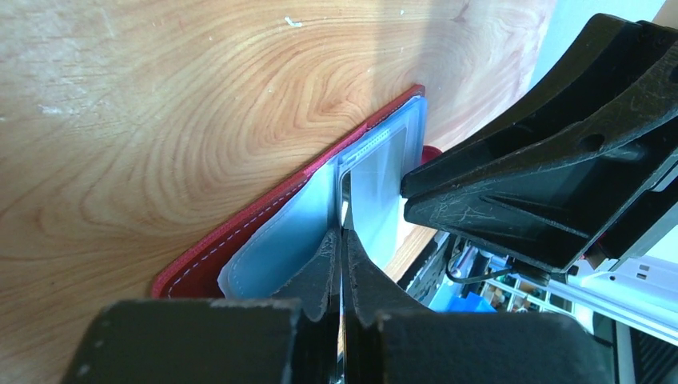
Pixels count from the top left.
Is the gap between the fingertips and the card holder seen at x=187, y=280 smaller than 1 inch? no
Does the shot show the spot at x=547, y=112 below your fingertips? no
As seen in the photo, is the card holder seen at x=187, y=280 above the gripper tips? no
